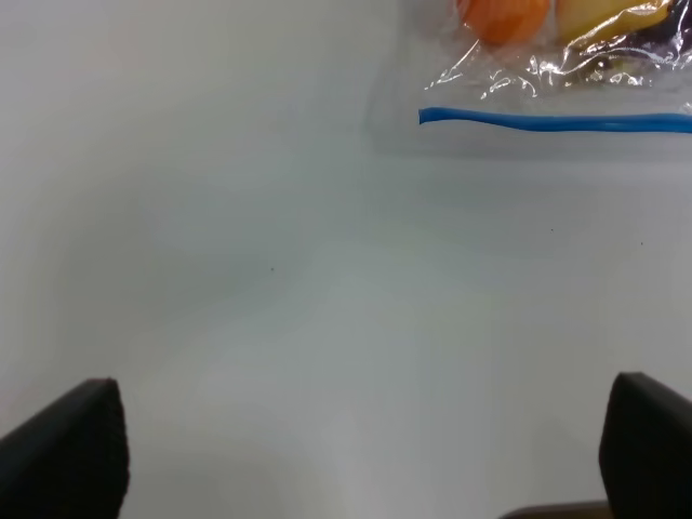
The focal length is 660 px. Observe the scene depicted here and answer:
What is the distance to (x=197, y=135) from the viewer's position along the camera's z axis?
481mm

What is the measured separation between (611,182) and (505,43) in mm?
134

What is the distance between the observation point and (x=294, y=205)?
458 mm

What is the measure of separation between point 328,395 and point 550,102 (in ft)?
0.933

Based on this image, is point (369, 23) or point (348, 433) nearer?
point (348, 433)

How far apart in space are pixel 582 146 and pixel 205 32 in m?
0.301

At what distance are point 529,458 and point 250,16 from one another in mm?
385

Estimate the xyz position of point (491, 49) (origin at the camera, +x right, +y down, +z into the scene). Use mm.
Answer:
(114, -160, 512)

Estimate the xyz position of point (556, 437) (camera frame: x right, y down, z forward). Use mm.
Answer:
(122, 105, 383)

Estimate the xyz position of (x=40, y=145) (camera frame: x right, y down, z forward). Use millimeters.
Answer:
(-217, -79, 475)

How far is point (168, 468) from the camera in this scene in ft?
1.203

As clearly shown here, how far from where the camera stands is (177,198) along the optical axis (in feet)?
1.505

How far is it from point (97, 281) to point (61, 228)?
2.00 inches

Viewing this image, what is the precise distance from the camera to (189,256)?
0.437 metres

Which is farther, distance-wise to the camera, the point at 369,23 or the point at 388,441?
the point at 369,23

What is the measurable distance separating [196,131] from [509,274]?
24.6cm

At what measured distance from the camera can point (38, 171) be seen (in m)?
0.466

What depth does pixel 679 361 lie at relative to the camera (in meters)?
0.405

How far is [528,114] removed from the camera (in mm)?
497

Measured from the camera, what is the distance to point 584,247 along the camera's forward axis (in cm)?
44.8
